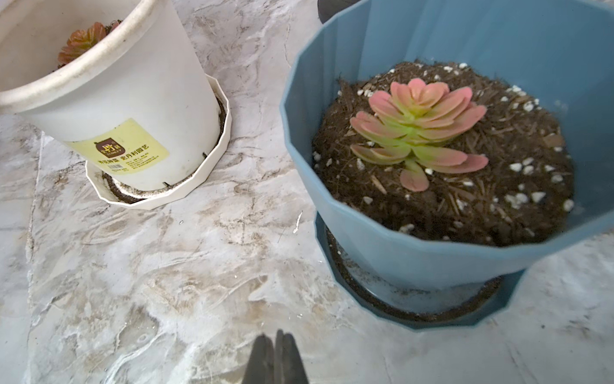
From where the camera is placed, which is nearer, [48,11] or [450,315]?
[450,315]

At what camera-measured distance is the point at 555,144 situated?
0.498 feet

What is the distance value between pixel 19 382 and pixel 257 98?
0.32 meters

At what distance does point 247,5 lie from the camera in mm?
397

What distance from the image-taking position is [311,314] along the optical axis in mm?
211

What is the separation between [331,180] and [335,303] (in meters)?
0.10

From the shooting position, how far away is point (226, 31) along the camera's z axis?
380mm

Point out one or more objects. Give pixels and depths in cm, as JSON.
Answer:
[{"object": "label", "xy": [128, 150], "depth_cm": 20.3}]

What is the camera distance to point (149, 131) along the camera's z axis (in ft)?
0.66

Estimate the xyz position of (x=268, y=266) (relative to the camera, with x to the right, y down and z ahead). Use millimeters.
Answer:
(-32, 55, 230)

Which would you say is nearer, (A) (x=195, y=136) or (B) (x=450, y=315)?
(B) (x=450, y=315)

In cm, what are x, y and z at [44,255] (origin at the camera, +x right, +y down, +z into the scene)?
(-26.4, 6.0, 26.7)

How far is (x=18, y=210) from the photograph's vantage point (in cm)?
29.9

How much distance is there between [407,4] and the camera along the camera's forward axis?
0.533 ft

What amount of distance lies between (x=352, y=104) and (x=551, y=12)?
9.4 cm

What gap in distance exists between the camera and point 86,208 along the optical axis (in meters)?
0.28

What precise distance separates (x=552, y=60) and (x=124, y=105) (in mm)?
236

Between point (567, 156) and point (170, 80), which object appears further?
point (170, 80)
